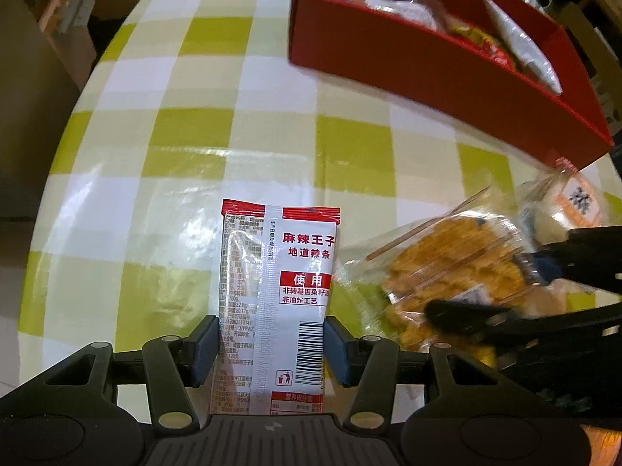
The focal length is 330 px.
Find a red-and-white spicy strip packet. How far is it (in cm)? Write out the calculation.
Location: (278, 286)
Endpoints: (219, 306), (326, 312)
Size in pixels = √((326 - 219)² + (312 - 306)²) = 107 px
Real size ≈ 5.1 cm
Distance from the camera = focal length × real size / size in pixels = 330 × 5.1 / 107 = 15.7 cm
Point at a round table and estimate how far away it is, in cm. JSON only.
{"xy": [196, 129], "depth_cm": 20.1}
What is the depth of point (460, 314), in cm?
13.1
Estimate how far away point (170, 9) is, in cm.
23.4
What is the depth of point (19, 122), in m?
0.169
